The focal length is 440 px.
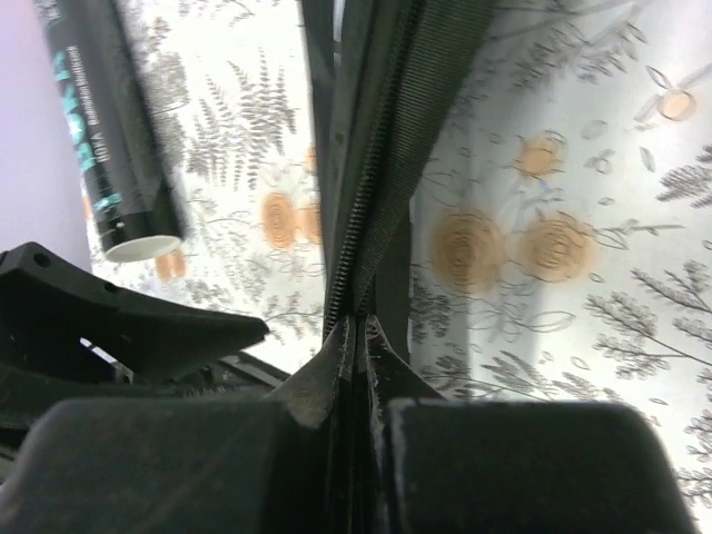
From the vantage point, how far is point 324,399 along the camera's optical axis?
0.255 ft

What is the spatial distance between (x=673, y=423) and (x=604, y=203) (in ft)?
0.281

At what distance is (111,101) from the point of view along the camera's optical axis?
0.395 m

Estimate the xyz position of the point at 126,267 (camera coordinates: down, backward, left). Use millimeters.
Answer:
(-5, -535, 289)

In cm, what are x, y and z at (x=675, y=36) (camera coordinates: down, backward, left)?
(-7.8, -14.2, -10.4)

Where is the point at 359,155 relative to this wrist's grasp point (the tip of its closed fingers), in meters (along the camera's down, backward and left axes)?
(-0.057, 0.010, -0.002)

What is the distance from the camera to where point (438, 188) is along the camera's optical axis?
0.213m

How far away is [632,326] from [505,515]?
0.539ft

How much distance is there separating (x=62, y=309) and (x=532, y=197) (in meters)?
0.215

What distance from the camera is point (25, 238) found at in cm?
61.8

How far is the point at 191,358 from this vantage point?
0.779 feet

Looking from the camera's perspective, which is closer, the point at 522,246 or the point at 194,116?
the point at 522,246

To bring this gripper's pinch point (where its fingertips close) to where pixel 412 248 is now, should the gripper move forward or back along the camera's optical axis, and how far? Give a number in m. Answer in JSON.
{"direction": "forward", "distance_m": 0.080}

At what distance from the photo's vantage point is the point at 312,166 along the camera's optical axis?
0.899ft

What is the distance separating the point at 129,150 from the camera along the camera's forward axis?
39.2cm

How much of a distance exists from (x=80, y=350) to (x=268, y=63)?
206 millimetres

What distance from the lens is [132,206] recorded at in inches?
14.71

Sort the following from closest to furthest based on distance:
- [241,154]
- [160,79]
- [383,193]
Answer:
[383,193] < [241,154] < [160,79]

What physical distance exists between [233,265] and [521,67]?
0.852ft

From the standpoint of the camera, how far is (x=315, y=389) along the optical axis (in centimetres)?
8.4

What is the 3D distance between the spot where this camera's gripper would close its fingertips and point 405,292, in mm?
82

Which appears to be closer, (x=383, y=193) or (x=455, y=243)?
(x=383, y=193)

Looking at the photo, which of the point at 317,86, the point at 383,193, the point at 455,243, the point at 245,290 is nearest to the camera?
the point at 383,193

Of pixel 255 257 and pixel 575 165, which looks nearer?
pixel 575 165

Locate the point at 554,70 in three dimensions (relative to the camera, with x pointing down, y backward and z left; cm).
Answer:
(-7.9, -16.9, -7.6)

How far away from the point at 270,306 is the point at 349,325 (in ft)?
0.685

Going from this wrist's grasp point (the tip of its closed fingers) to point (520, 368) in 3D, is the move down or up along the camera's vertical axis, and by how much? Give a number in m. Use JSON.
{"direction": "down", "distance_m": 0.025}
